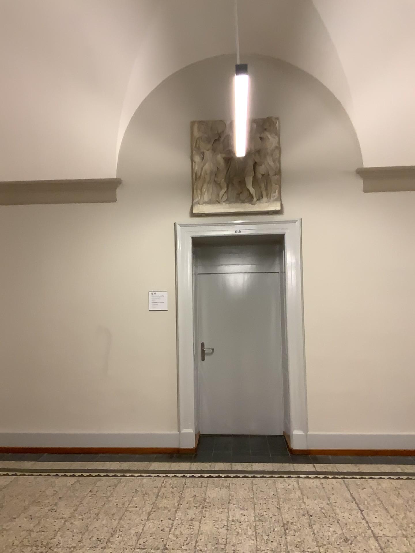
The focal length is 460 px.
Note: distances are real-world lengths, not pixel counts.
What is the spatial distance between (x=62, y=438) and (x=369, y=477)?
313cm

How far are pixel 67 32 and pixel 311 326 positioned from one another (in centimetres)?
389

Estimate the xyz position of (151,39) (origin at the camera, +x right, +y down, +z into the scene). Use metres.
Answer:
(-0.57, -2.37, 4.70)

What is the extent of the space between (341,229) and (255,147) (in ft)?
4.56

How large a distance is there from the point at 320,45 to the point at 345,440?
13.5ft

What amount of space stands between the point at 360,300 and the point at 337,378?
865mm

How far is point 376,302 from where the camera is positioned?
4.89 m

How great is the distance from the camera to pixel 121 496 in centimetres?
375

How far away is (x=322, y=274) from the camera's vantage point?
4953 mm

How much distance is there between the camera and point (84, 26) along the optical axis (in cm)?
450

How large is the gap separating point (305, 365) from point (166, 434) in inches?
65.1

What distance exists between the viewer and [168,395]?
498cm

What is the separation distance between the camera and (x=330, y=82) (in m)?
4.99

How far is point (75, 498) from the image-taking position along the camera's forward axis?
3729mm

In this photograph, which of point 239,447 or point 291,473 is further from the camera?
point 239,447

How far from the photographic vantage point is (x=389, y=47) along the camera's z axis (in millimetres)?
4508

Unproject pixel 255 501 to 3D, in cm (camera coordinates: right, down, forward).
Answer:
(38, 182, 362)

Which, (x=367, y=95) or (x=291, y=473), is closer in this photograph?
(x=291, y=473)

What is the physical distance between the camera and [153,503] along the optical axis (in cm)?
362

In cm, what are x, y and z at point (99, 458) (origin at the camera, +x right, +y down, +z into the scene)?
(-111, 193, 473)
